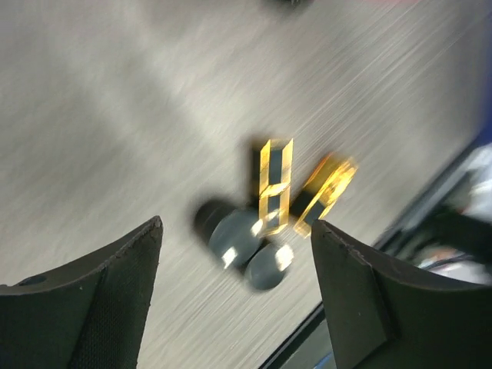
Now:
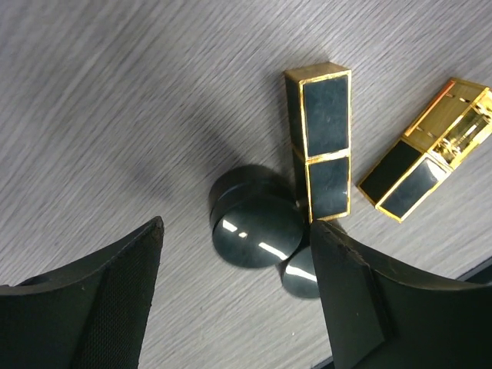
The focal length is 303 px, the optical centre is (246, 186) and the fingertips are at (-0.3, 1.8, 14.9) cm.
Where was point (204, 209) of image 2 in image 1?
[191, 225]
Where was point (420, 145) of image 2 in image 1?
[314, 190]
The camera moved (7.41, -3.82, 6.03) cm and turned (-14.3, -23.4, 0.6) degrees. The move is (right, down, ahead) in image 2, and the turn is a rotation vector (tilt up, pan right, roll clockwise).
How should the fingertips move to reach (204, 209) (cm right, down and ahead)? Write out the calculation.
Same point in image 1: (191, 225)
Lens distortion: small
Without the rotation = (191, 225) rotated by (14.3, 23.4, -0.6) degrees = (317, 148)
Parallax in x = 317 - 204 = 113 px
Pixels from centre = 317 - 246 = 71 px
Depth = (focal length * move right - pixels from centre * move ahead) / parallax = (303 * 7.41 - 71 * 6.03) / 113 = (2245.23 - 428.13) / 113 = 1817.1 / 113 = 16.1 cm
Right of the camera = (x - centre x) * depth / focal length = (204 - 246) * 16.1 / 303 = -2.2 cm
Down from the camera = (y - centre y) * depth / focal length = (209 - 186) * 16.1 / 303 = 1.2 cm
Offset = (right, down, depth) - fingertips = (-2.2, 1.2, 16.1) - (-0.3, 1.8, 14.9) = (-1.9, -0.6, 1.2) cm
Would the fingertips close on that exact spot? maybe
